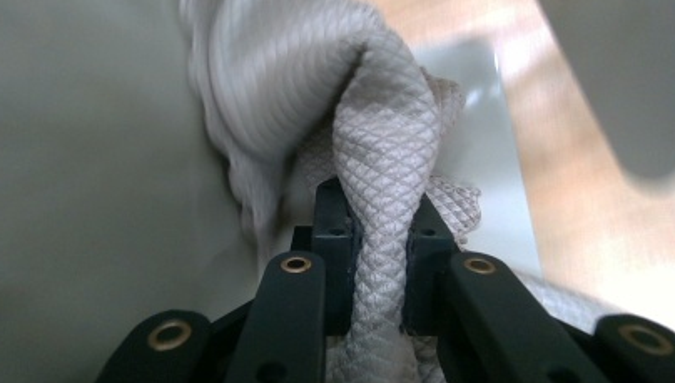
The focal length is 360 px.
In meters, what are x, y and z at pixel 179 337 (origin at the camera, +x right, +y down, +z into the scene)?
(-0.026, 0.024, 0.058)

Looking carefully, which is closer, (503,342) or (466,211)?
(503,342)

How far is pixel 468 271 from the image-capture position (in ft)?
0.235

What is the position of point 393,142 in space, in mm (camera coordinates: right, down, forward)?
(13, -12, 87)

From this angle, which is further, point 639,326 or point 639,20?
point 639,20

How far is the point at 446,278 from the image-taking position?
0.241 ft

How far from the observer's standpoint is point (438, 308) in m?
0.080

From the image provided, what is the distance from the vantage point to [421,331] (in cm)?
8.2

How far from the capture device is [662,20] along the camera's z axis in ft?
0.393

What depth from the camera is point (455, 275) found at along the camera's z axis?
0.071 m

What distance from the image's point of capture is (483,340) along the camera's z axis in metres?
0.057

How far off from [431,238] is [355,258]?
18 mm

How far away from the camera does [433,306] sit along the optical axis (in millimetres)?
81

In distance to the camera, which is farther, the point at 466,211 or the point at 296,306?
the point at 466,211

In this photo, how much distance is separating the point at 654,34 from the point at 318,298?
0.140 meters

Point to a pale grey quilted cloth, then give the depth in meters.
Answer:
(386, 154), 0.086 meters
